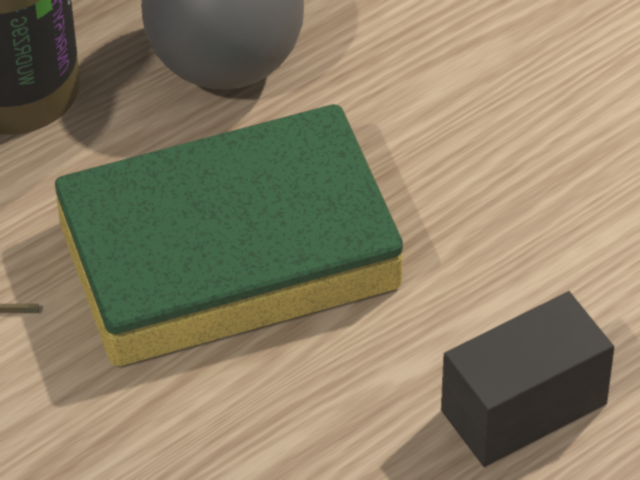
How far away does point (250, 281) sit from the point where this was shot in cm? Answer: 91.3 cm
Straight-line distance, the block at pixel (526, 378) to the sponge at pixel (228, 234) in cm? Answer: 11.4 cm
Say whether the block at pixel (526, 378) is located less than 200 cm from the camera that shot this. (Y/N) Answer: Y
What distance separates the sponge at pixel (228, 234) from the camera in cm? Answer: 92.5 cm
